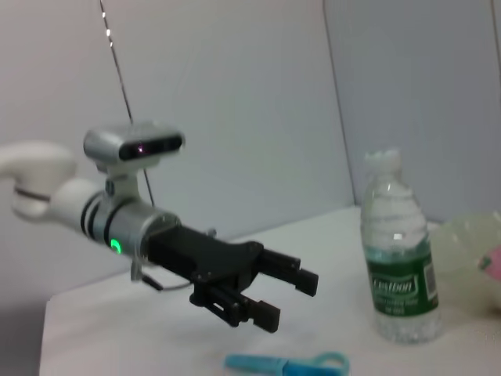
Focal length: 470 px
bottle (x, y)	[397, 267]
